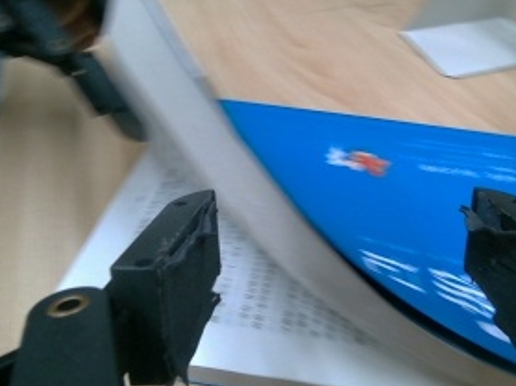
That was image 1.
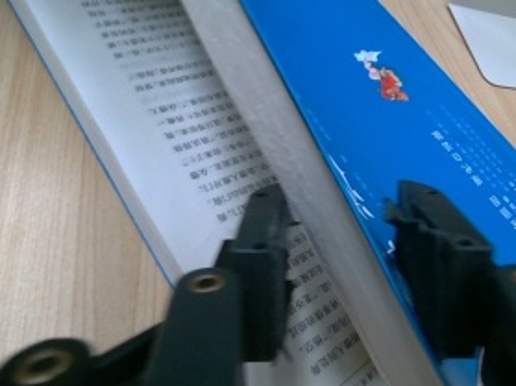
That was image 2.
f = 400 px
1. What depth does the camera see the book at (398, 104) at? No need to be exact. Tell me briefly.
Measured from the camera, the book at (398, 104) is 7 inches away.
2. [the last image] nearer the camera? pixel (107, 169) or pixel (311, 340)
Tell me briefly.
Of pixel (311, 340) and pixel (107, 169), the one nearer the lens is pixel (311, 340).
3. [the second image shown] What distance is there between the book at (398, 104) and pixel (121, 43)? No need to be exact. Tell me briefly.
The book at (398, 104) and pixel (121, 43) are 5 inches apart.
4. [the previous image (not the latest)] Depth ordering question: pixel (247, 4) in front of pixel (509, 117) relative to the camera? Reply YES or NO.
NO
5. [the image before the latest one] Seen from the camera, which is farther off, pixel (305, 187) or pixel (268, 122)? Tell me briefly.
For pixel (305, 187) versus pixel (268, 122), the deeper object is pixel (268, 122).
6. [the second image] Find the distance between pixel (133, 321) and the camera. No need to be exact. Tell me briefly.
The estimated depth of pixel (133, 321) from the camera is 6 inches.
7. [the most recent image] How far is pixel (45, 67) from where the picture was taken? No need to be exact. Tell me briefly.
The distance from the camera to pixel (45, 67) is 7 inches.
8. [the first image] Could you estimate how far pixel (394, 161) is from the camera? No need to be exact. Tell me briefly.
The distance between the lens and pixel (394, 161) is 9 inches.
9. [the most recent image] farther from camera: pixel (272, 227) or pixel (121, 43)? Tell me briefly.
Seen from the camera, of pixel (272, 227) and pixel (121, 43) the further one is pixel (121, 43).
